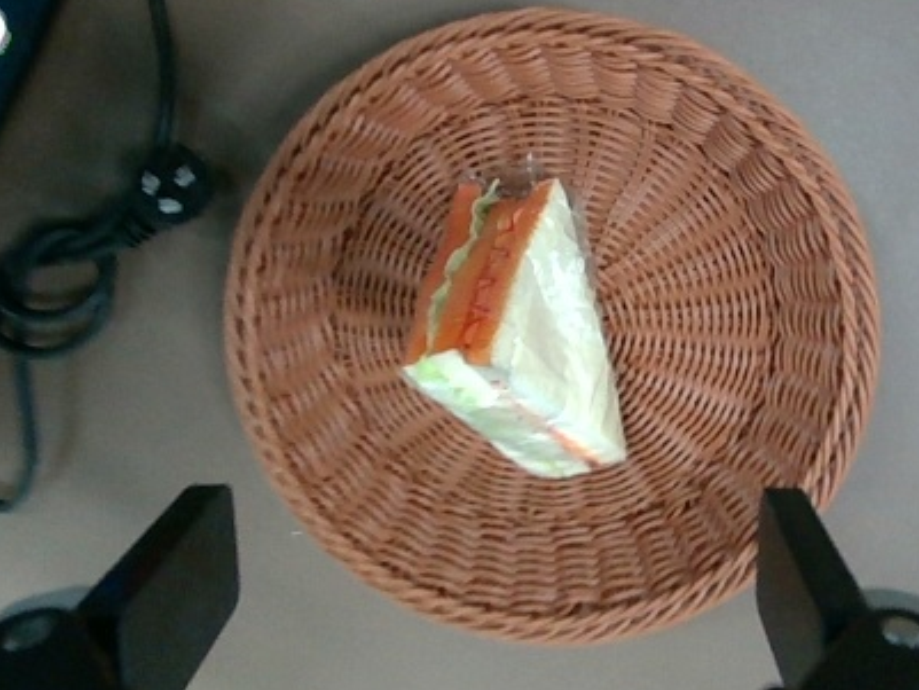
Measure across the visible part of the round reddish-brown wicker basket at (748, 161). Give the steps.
Physical size ~ 29.0 cm
Edge pixels: (329, 551), (771, 96)
Size in pixels = sqrt((771 - 329)**2 + (551 - 96)**2) = 634 px
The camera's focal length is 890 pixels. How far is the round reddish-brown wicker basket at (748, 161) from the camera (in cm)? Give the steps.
Depth = focal length * physical size / size in pixels = 890 * 29.0 / 634 = 40.7 cm
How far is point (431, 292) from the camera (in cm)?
35.6
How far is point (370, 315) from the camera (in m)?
0.44
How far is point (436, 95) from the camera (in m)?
0.40
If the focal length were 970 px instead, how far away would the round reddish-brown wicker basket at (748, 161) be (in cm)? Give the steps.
Depth = focal length * physical size / size in pixels = 970 * 29.0 / 634 = 44.4 cm
